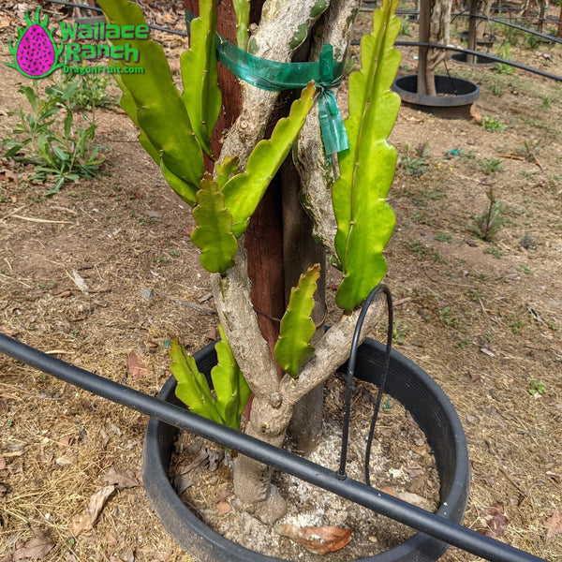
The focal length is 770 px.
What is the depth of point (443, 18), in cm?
370.7
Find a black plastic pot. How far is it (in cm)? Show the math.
Position in the image: (445, 97)
Endpoints: (392, 89), (477, 99)
Size in pixels = √((477 - 392)² + (99 - 89)²) = 86 px
True size ≈ 44.2 cm
Depth = focal length · true size / size in pixels = 770 · 44.2 / 86 = 395.7 cm
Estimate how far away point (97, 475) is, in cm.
179.8
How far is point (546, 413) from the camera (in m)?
2.087
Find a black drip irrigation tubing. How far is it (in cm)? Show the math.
Position in the image: (475, 53)
Endpoints: (353, 40), (561, 76)
Size in pixels = √((561 - 353)² + (76 - 40)²) = 211 px
True size ≈ 73.3 cm
Depth = focal length · true size / size in pixels = 770 · 73.3 / 211 = 267.5 cm
